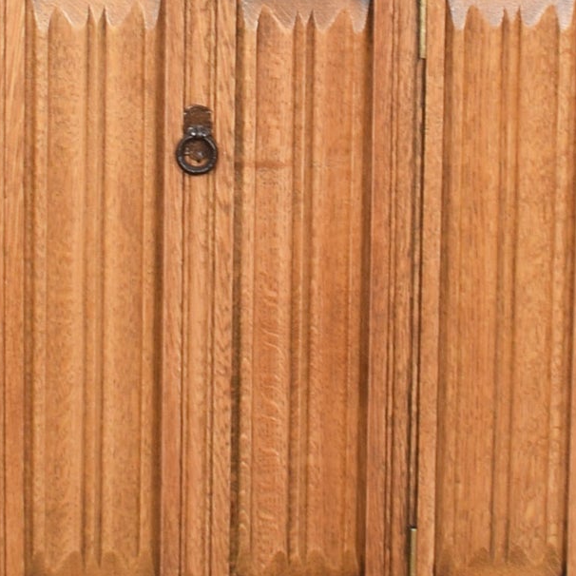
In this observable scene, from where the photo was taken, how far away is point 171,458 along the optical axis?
2025mm

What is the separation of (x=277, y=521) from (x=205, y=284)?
27 centimetres

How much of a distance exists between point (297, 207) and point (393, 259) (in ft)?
0.37

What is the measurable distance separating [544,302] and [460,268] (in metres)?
0.10

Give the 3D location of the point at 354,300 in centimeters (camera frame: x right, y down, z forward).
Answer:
(7, 1, 202)

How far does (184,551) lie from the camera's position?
2.05m

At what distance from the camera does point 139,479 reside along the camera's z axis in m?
2.04

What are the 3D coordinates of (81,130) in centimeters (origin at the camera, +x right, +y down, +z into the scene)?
(-21, -16, 196)

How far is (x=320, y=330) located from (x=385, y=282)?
0.09m

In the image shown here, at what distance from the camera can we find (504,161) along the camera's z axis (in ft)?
6.57

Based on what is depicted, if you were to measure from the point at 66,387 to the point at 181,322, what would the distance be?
14 centimetres

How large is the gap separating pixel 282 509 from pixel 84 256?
13.6 inches

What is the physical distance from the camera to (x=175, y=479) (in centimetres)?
203

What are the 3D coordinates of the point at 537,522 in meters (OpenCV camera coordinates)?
(0.27, 0.25, 2.08)

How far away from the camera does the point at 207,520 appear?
6.70 feet

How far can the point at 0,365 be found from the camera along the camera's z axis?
199cm

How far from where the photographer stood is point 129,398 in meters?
2.02

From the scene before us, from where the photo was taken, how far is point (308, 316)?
2.02 metres
